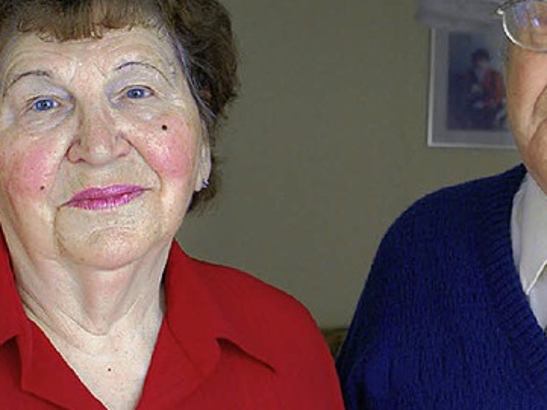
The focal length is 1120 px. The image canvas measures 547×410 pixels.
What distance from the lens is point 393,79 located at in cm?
522

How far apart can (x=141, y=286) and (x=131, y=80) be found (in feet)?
0.93

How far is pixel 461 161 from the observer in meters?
5.27

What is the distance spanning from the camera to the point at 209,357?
149 centimetres

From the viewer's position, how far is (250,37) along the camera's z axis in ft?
17.1

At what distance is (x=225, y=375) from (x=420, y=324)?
302 millimetres

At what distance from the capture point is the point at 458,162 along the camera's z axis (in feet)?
17.3

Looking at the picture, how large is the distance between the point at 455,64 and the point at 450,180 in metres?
0.55

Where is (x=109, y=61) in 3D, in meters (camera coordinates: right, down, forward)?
(-0.20, -0.18, 1.39)

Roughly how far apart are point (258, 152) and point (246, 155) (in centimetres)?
6

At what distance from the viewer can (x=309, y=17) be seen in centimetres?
521

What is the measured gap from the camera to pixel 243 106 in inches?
205

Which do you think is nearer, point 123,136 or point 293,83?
point 123,136

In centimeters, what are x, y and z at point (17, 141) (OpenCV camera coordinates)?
(-31, -8, 139)

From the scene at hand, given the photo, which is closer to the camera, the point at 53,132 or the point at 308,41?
the point at 53,132

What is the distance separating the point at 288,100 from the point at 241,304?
363 centimetres

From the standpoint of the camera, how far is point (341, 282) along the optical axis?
17.5 feet

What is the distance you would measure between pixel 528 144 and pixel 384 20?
3.83m

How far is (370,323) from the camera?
5.68 ft

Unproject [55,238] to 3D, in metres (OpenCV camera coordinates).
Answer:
(-0.27, 0.04, 1.40)
